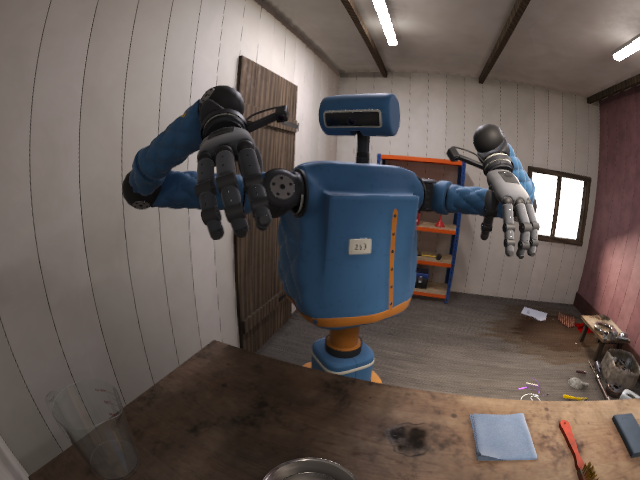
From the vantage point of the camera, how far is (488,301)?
311.5 centimetres

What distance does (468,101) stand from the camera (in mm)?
2911

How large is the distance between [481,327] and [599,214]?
1.98 metres

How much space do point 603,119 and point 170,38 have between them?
13.404 feet

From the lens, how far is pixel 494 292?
3.24 meters

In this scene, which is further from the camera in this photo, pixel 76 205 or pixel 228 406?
pixel 76 205

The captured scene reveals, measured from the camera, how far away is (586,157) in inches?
99.56

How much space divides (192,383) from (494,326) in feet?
9.18

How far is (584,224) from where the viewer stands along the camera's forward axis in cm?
267.8

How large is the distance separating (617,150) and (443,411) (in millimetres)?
3452

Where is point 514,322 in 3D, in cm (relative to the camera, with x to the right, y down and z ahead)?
(194.5, 82.5, 259.8)

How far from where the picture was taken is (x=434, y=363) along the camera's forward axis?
6.740ft

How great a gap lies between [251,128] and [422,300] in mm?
3116

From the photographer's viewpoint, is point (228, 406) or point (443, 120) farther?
point (443, 120)

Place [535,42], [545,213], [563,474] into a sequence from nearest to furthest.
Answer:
[563,474] < [535,42] < [545,213]

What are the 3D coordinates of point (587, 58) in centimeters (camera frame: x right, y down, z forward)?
(218.5, -148.2, 153.3)

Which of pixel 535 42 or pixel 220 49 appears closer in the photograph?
pixel 220 49

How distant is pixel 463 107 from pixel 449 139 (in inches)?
16.16

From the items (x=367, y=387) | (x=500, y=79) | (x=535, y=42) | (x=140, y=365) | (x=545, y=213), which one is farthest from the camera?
(x=545, y=213)

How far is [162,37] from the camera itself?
1011 mm

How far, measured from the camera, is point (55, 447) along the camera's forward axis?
2.180ft

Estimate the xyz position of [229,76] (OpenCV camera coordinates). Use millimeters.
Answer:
(-504, -911, 1510)

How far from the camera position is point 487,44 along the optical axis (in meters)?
1.93
